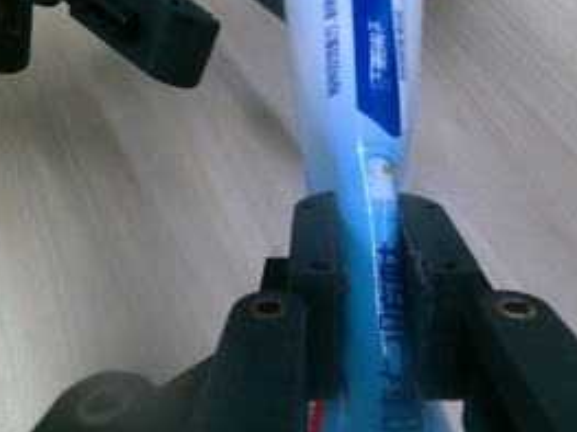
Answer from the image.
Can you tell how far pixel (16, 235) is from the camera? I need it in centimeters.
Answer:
24.0 cm
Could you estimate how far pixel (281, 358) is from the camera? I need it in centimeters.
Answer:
6.1 cm
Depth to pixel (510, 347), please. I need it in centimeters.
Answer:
6.0 cm
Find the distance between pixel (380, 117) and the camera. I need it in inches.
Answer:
4.0 in
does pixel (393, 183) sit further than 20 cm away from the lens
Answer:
No
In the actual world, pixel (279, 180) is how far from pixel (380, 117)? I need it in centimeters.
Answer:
13.0 cm
